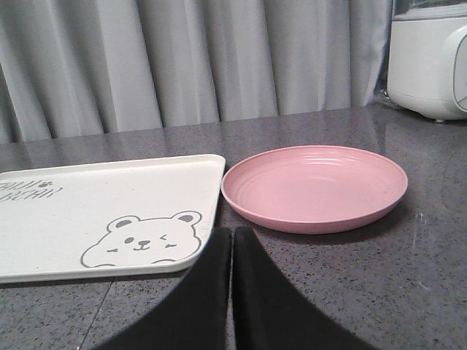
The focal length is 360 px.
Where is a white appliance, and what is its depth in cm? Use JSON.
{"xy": [427, 71], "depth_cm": 58.2}
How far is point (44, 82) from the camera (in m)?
0.786
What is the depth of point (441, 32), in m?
0.547
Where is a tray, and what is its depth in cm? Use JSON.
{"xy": [132, 216], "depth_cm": 41.6}
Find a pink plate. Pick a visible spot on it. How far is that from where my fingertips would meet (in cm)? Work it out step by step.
Where the fingertips would meet: at (233, 254), depth ~ 12.0 cm
Pink plate: at (310, 189), depth ~ 42.1 cm
Ahead = object depth - fingertip depth = 42.1 - 12.0 = 30.1 cm
Right of the fingertips ~ 9.0 cm
Down from the fingertips ~ 0.0 cm
Straight-line distance = sqrt(ahead**2 + right**2 + down**2) = sqrt(30.1**2 + 9.0**2 + 0.0**2) = 31.4 cm
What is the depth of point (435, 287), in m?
0.267
